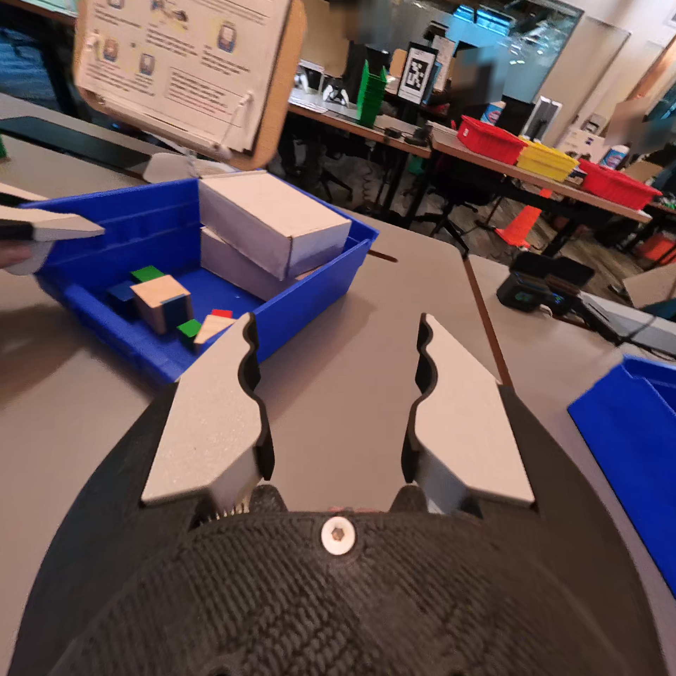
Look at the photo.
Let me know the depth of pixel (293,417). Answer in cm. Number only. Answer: 28
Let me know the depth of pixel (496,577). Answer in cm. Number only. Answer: 4
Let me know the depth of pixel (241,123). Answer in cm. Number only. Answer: 43
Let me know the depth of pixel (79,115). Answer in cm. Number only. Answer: 197
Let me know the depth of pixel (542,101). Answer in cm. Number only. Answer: 250
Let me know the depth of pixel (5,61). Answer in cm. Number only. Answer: 287
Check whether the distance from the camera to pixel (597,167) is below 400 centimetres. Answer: Yep
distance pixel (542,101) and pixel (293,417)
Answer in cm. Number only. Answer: 360
